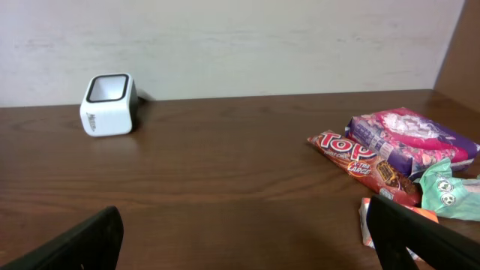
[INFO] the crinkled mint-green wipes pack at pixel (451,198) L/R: right
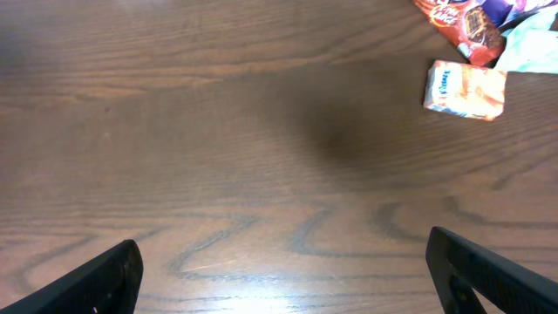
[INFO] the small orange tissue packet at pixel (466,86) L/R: right
